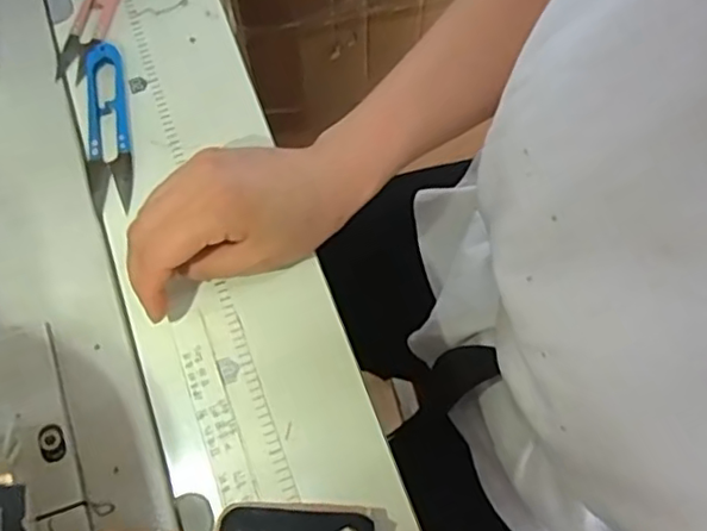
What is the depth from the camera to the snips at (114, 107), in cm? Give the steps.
Edges: (112, 43), (123, 212)
Real span parallel to the image plane ≈ 10.5 cm
Span in the image = √((123 - 112)² + (212 - 43)²) = 169 px
Focal length ≈ 680 px
Depth = focal length × real span / span in the image = 680 × 10.5 / 169 = 42.2 cm
